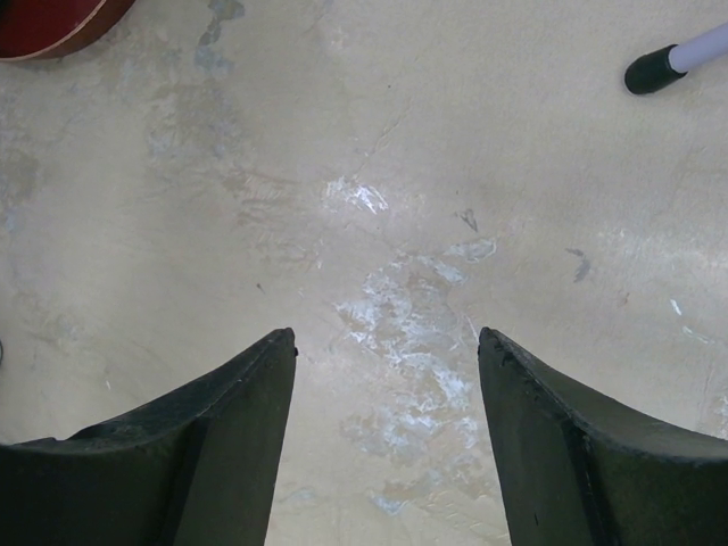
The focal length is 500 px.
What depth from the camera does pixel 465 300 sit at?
0.308 m

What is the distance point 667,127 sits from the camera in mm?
259

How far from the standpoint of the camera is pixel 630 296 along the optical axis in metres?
0.273

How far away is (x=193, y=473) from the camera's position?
6.8cm

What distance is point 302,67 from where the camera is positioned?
33.5 cm

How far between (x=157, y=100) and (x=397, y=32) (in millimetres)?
193

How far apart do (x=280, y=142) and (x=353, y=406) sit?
190 millimetres

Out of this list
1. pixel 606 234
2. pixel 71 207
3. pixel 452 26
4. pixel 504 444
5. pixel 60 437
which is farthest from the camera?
pixel 60 437

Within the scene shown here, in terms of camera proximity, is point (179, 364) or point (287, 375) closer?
point (287, 375)

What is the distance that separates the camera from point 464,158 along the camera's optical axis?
0.985 feet

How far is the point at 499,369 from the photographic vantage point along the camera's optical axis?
12.1 centimetres

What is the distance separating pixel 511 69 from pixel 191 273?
268mm

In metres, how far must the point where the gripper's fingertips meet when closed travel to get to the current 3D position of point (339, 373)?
0.204

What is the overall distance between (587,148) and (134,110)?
33.0cm

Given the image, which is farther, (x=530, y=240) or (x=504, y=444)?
(x=530, y=240)

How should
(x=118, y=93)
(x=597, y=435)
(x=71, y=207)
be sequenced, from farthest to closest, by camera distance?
(x=71, y=207), (x=118, y=93), (x=597, y=435)

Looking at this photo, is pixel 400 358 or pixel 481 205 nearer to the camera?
pixel 481 205

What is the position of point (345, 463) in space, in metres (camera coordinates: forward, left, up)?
(0.351, 0.013, -0.136)

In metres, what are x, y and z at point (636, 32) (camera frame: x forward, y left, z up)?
(0.260, -0.148, 0.130)

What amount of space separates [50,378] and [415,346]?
0.347 metres

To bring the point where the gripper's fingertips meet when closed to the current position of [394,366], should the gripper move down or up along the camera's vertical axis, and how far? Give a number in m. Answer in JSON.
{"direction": "down", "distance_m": 0.035}

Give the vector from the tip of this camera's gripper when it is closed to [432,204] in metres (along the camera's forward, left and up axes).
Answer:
(0.163, -0.038, 0.071)

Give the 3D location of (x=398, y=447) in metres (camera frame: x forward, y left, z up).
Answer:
(0.334, -0.024, -0.119)

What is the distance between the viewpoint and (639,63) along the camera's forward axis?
0.810 feet

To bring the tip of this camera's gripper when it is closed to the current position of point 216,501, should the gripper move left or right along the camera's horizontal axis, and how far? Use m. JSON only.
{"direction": "left", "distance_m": 0.029}

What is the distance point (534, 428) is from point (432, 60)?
0.262 metres

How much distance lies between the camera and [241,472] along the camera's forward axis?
0.304 feet
